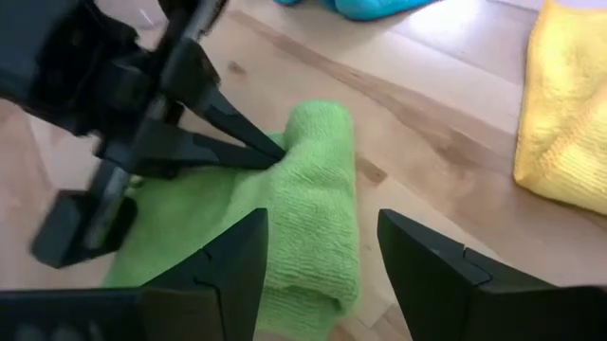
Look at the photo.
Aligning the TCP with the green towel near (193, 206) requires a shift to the left.
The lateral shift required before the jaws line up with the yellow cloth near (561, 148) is 102 mm to the right.
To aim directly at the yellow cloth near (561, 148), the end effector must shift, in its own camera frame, up.
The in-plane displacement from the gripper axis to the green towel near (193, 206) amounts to 77 mm to the left and 32 mm down.
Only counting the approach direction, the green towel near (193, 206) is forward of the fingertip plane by 72 mm.
